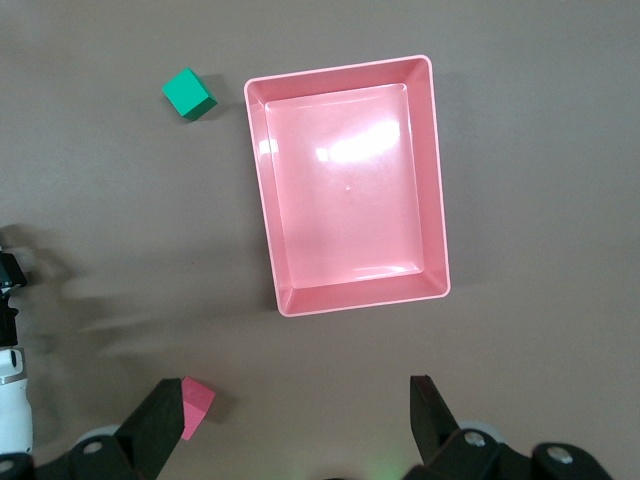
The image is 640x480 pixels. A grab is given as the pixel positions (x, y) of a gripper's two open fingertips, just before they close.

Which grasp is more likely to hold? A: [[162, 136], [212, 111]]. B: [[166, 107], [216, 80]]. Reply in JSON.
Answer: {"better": "B", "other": "slips"}

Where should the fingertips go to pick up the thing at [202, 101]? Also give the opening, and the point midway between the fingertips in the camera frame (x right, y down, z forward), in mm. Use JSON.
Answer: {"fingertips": [[174, 111], [211, 82]], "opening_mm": 71, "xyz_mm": [-190, -214, 568]}

